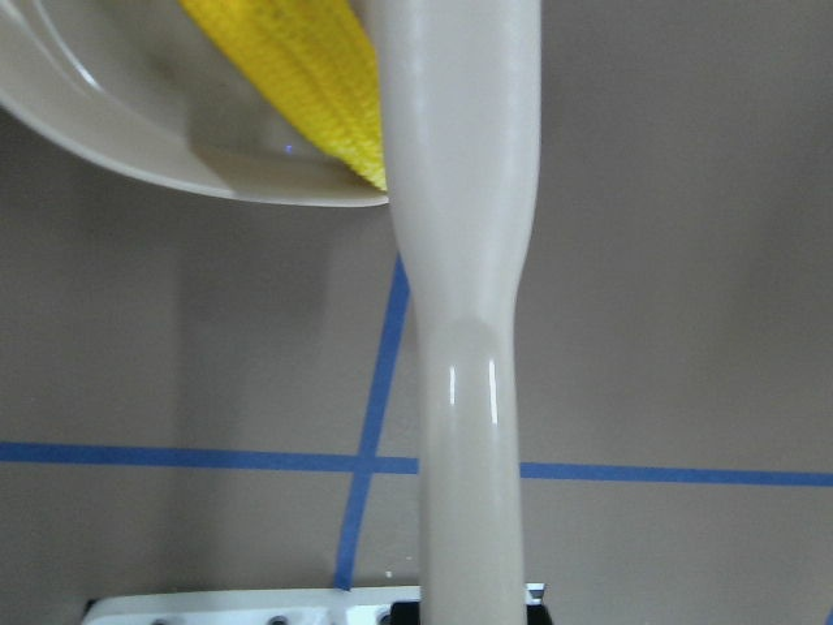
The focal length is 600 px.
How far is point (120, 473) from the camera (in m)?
0.279
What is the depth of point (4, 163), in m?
0.233
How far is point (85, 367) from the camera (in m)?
0.262
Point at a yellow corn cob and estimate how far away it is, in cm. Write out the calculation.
Position in the image: (305, 51)
Endpoints: (272, 103), (358, 24)
Apparent span = sqrt((358 - 272)^2 + (103 - 24)^2) = 117 px
True span: about 4.1 cm
Depth = focal length * true span / apparent span = 600 * 4.1 / 117 = 21.0 cm
